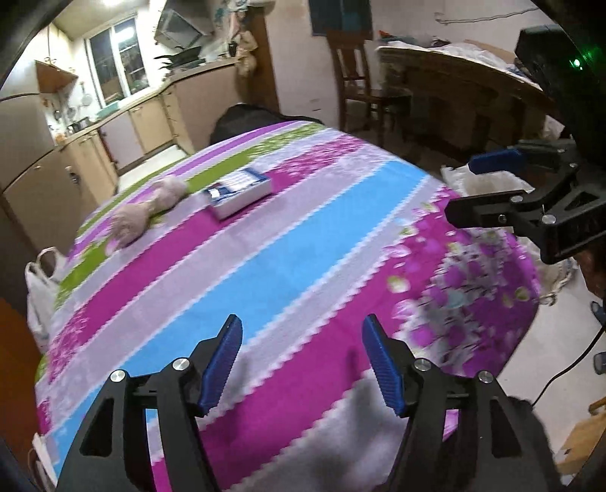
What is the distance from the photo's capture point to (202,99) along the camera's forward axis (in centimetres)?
119.9

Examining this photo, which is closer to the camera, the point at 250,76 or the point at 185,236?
the point at 185,236

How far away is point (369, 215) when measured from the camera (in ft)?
0.749

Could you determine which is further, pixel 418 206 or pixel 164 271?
pixel 418 206

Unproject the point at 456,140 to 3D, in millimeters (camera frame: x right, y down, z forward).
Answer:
(921, -699, 1037)

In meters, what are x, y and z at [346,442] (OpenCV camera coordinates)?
(0.026, 0.109, 0.104)

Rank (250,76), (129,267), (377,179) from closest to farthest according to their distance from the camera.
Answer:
(129,267), (377,179), (250,76)

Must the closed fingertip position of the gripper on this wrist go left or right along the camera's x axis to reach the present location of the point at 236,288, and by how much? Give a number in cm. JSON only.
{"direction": "left", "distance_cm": 5.5}

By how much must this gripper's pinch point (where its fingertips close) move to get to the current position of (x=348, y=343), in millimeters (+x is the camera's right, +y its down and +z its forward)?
(31, 23, 17)

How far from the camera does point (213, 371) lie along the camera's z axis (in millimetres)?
74

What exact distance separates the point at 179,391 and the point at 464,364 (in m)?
0.169

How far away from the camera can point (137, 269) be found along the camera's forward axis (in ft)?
0.714

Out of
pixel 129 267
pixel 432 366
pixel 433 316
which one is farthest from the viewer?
pixel 129 267

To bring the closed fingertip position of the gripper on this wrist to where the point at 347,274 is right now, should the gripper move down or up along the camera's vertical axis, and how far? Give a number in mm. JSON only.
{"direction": "up", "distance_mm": 21}

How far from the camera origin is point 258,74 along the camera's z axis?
45.27 inches

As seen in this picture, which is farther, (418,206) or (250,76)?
(250,76)

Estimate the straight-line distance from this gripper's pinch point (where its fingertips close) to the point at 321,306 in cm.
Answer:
4.1

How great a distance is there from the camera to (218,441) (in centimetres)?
10.8

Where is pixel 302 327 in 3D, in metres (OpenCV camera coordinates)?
(0.000, 0.050, 0.159)

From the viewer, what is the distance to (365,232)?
0.702 feet

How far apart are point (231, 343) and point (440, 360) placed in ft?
0.438

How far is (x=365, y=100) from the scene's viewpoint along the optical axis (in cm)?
128.7

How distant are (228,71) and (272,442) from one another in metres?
1.805

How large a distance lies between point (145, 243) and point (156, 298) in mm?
100

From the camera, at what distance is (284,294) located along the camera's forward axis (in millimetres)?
179

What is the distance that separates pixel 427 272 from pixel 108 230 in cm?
45.1

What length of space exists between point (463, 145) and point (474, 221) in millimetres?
1383
